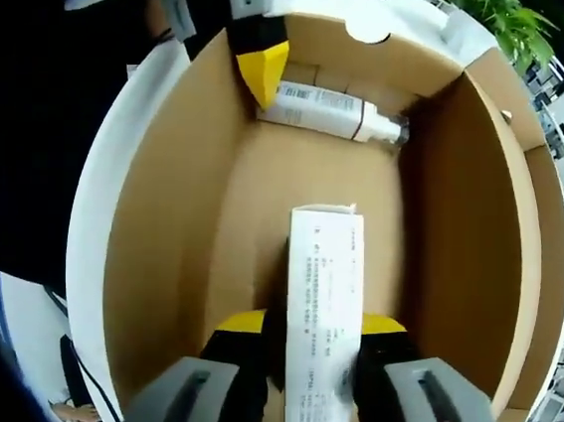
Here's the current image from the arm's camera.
Question: In this image, is pixel [357, 372] over 14cm away from the camera?
A: Yes
B: No
Answer: B: No

Question: Quick sanity check: pixel [386, 287] more than 5cm out from the camera?
A: Yes
B: No
Answer: A: Yes

Question: How far does pixel [357, 372] sit from pixel [239, 261]?
A: 9.7cm
B: 5.4cm
Answer: A: 9.7cm

Question: Please determine how far apart pixel [446, 286] and pixel [306, 281] are.
A: 43.0cm
B: 20.8cm
C: 89.1cm
D: 10.0cm
Answer: D: 10.0cm

Question: Need the closer of pixel [178, 290] and pixel [306, 281] to the camera.
A: pixel [306, 281]
B: pixel [178, 290]
Answer: A: pixel [306, 281]

